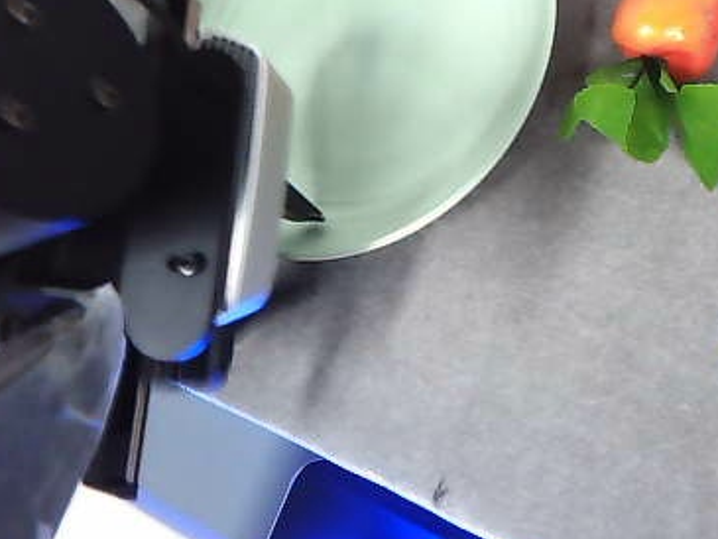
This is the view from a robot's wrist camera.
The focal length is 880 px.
fingers to the carrot at (x=673, y=14) how far
Answer: Around 22.0 cm.
